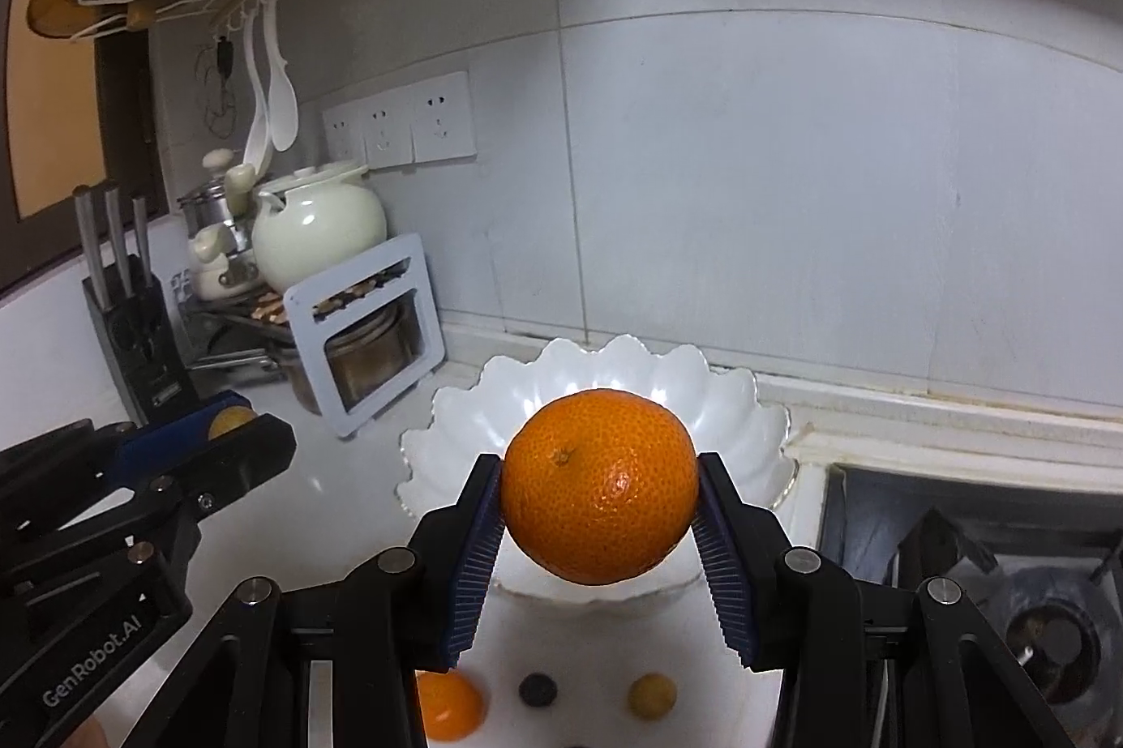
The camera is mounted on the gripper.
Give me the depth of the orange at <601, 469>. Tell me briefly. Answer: Roughly 4 inches.
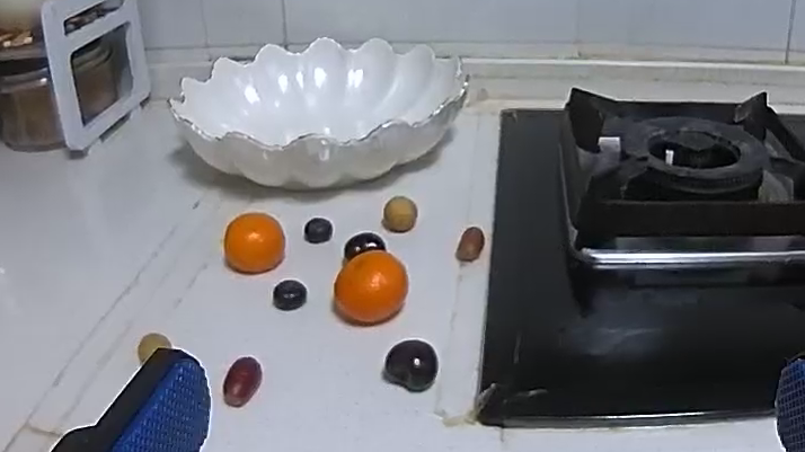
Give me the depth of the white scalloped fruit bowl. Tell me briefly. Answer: Roughly 29 inches.
